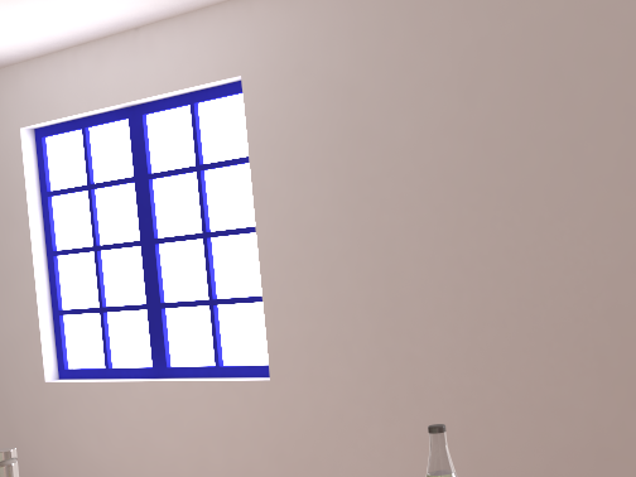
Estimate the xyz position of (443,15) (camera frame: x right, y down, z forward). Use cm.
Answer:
(51, -90, 454)

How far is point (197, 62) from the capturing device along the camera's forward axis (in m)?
5.45

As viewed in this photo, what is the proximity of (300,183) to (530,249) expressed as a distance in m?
1.20

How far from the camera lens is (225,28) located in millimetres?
5322

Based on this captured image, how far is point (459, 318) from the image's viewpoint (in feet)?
14.9

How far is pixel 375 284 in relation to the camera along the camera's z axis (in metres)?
4.83

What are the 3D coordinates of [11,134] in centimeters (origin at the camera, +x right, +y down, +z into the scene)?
(-173, -59, 642)

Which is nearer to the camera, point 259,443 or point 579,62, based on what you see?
point 579,62

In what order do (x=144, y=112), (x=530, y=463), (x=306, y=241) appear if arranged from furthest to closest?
(x=144, y=112) → (x=306, y=241) → (x=530, y=463)

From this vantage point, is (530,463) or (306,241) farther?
(306,241)

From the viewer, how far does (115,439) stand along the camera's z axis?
5982 mm

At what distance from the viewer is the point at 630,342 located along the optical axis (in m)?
4.08

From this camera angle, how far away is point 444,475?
1.37 metres

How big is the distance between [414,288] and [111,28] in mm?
2141

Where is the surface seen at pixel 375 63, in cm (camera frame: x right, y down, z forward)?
(25, -74, 477)

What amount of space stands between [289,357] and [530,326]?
1.28 m

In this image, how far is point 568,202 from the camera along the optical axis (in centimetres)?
422

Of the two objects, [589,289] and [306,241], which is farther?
[306,241]

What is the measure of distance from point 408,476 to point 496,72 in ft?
5.71

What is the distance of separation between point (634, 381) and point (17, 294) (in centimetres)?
375

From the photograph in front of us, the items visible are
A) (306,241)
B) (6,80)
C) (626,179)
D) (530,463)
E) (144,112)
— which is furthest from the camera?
(6,80)

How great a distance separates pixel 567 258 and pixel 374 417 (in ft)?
3.87

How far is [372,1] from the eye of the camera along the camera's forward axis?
15.6ft
